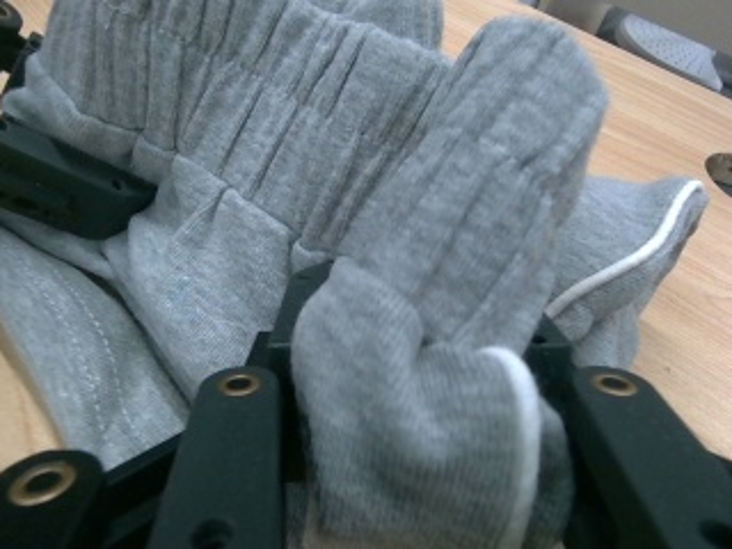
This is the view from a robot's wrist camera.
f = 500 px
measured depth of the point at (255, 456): 5.7 centimeters
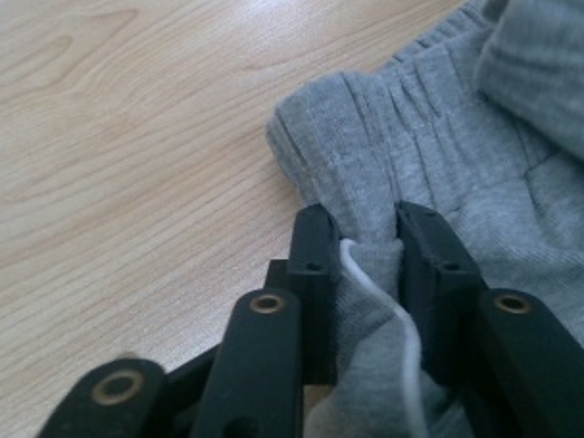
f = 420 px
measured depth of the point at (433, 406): 7.3 centimeters
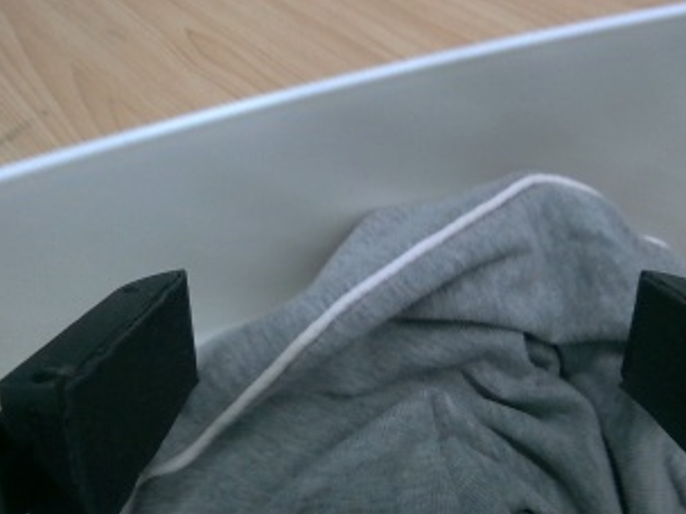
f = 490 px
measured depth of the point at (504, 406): 13.7 centimeters
